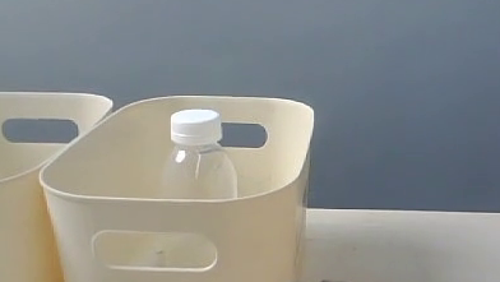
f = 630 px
Moving your eyes upward from the bottom of the picture, which do you hit first: the white cap at [194, 126] or the bottle at [200, 171]?
Options: the white cap | the bottle
the bottle
If you crop this photo a little at a time from the top edge, which of the white cap at [194, 126] or the bottle at [200, 171] gets cut off first?
Options: the bottle | the white cap
the white cap
